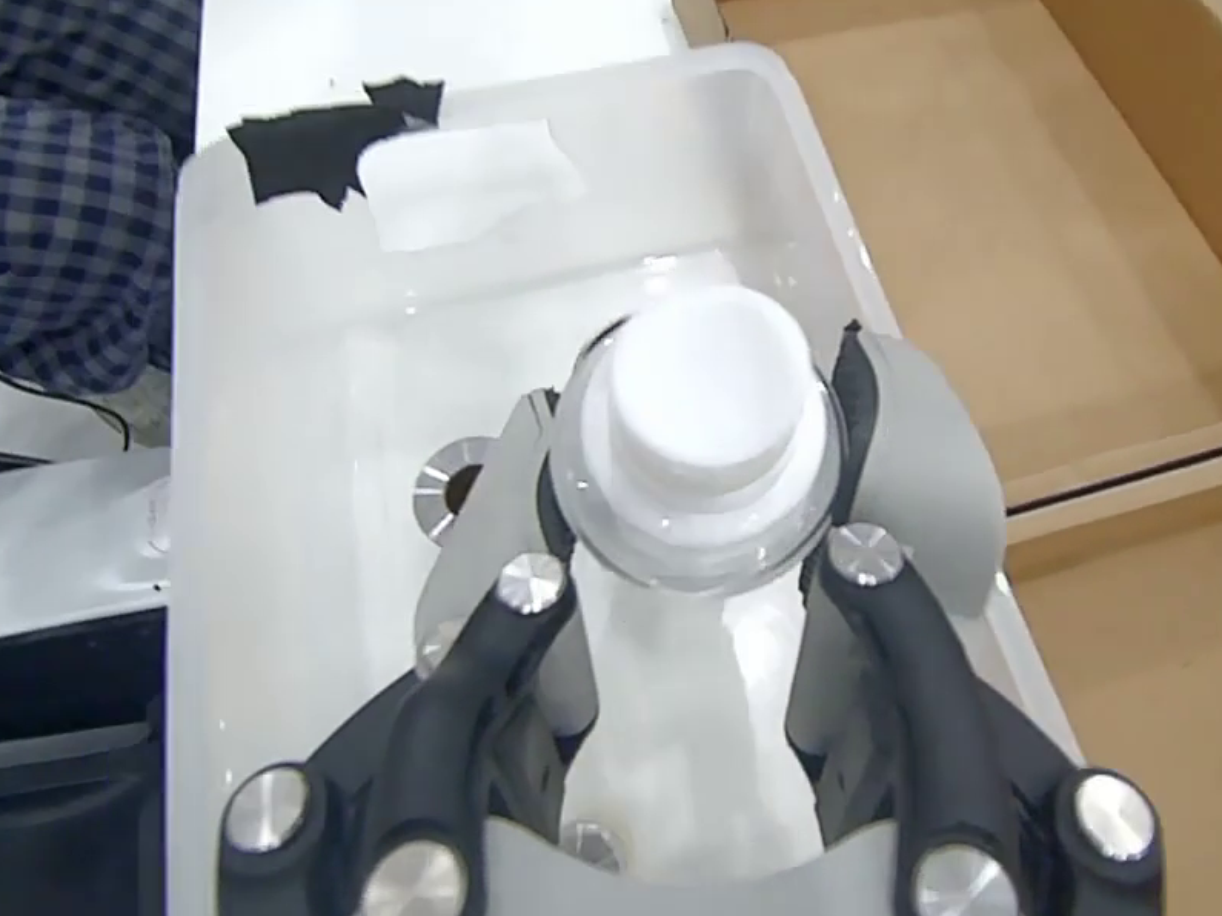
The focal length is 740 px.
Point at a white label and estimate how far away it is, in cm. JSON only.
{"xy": [466, 186], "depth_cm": 26.3}
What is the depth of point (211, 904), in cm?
14.4
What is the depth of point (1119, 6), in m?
0.35
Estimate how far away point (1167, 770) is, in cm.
24.2
